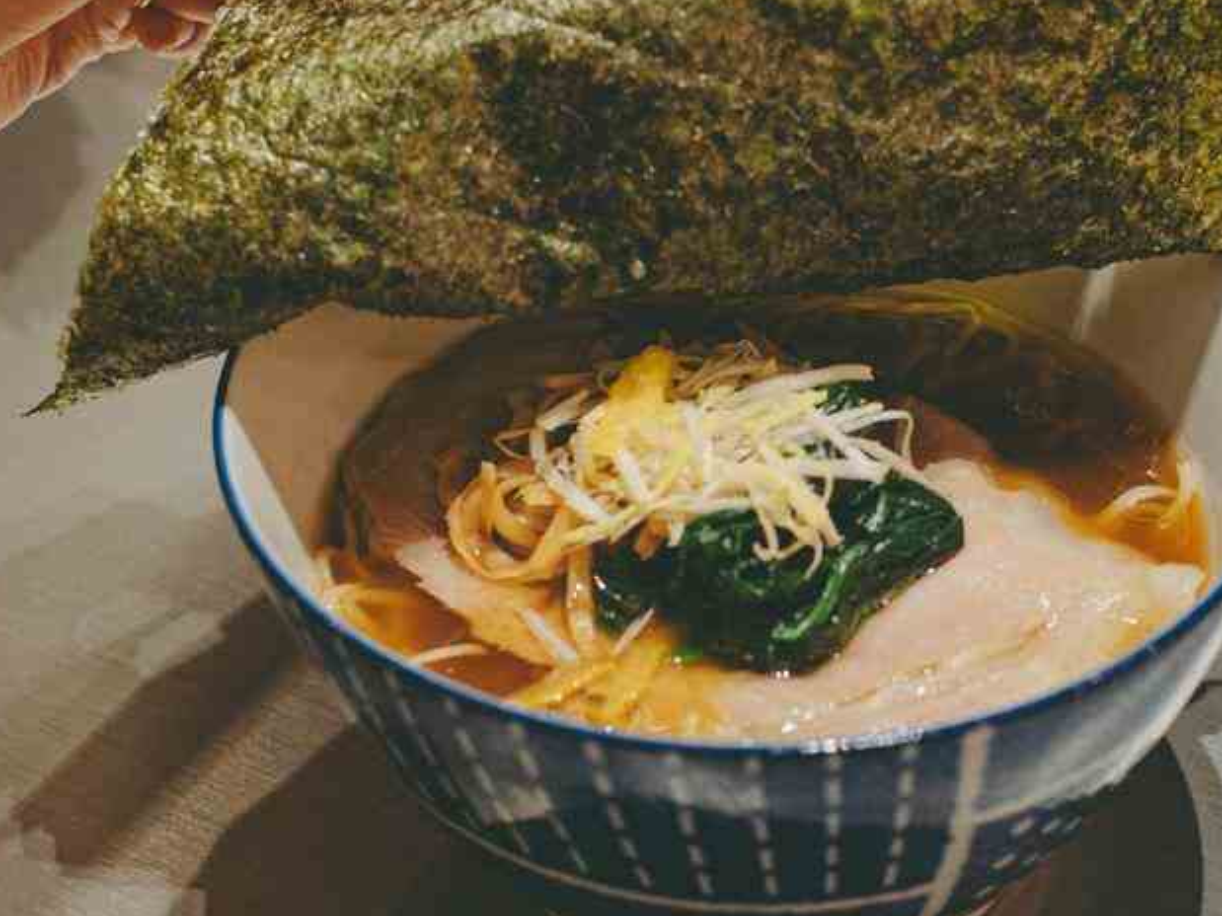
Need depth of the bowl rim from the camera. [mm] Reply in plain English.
In this image, the depth of the bowl rim is roughly 489 mm.

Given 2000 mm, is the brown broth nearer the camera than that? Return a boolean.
true

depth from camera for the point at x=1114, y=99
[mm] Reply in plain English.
The distance between the lens and the point at x=1114, y=99 is 573 mm.

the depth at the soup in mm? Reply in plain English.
The range from the camera to the soup is 561 mm.

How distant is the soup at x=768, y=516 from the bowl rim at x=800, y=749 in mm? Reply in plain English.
The bowl rim at x=800, y=749 and the soup at x=768, y=516 sit about 79 mm from each other.

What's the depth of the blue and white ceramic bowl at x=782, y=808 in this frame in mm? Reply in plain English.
The camera sees the blue and white ceramic bowl at x=782, y=808 at a depth of 499 mm.

